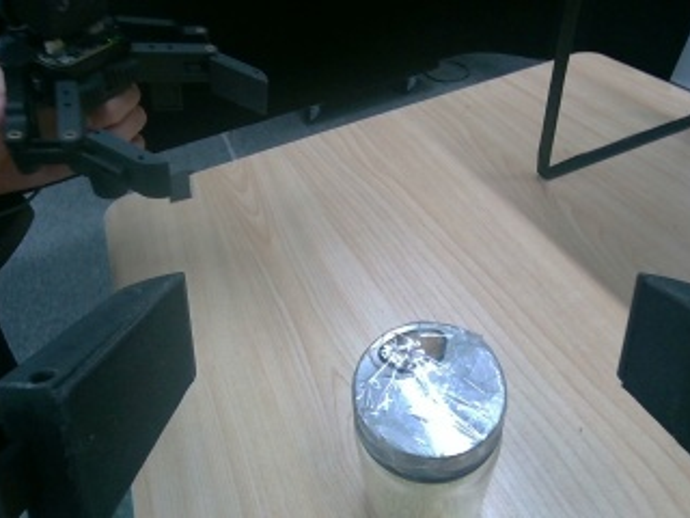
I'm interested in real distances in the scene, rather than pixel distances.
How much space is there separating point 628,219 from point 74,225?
1693 mm

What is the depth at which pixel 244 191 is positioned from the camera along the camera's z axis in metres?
0.55

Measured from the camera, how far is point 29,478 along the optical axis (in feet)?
0.20

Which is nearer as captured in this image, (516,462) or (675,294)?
(675,294)

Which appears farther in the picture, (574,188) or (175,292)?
(574,188)

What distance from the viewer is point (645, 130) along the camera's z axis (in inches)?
20.75

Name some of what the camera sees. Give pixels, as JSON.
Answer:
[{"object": "small glass jar", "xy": [430, 391]}]

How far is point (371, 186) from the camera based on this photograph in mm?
527

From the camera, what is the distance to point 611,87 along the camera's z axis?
24.24 inches

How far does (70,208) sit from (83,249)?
262 mm

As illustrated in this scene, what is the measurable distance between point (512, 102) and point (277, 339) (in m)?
0.46

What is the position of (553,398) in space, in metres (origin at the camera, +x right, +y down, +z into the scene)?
(0.145, 0.096, 0.319)

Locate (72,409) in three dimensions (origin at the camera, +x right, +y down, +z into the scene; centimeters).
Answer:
(-3.6, 2.0, 6.3)

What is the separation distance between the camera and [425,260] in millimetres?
433

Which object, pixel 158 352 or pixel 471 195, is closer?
pixel 158 352

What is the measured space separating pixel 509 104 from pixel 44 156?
537 millimetres

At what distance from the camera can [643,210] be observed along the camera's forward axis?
1.443ft

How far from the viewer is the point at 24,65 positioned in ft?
1.08
